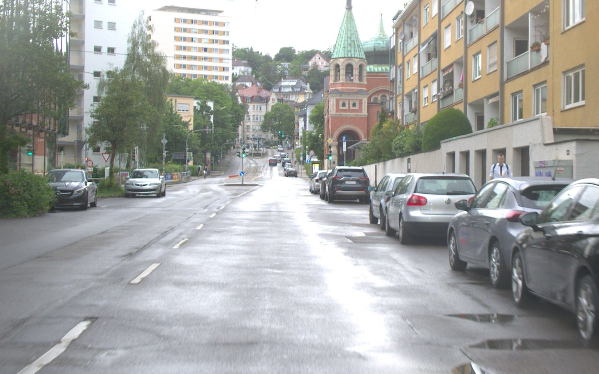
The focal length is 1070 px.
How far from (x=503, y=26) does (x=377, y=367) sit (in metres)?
45.3

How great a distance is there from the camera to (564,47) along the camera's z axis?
3947 centimetres

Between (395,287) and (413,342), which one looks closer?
(413,342)

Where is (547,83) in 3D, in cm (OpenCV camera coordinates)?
(1023, -404, 4364)

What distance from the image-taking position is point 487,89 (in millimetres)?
55034

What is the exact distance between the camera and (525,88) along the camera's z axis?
47088mm

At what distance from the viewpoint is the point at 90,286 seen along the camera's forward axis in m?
12.9

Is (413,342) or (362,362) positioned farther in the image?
(413,342)

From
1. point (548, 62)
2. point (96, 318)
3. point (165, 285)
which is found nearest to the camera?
point (96, 318)

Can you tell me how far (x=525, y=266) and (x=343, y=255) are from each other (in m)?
6.09

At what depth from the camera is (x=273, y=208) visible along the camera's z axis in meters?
33.4

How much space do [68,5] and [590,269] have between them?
26725 millimetres

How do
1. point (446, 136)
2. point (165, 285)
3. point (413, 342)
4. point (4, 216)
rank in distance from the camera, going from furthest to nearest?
point (446, 136), point (4, 216), point (165, 285), point (413, 342)

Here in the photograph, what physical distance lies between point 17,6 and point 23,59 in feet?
7.38

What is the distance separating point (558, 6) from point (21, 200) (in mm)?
24178

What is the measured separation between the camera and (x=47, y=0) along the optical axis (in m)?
32.3

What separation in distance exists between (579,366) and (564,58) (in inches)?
1289

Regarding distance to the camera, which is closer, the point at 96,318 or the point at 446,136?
the point at 96,318

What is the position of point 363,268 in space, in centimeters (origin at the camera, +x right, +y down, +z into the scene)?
(98, 125, 1572)

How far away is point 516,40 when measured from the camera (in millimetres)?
48856

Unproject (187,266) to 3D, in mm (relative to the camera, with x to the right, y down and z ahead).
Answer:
(-1565, 1175, 15134)

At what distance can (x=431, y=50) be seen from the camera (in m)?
76.3

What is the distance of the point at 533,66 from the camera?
45.9m
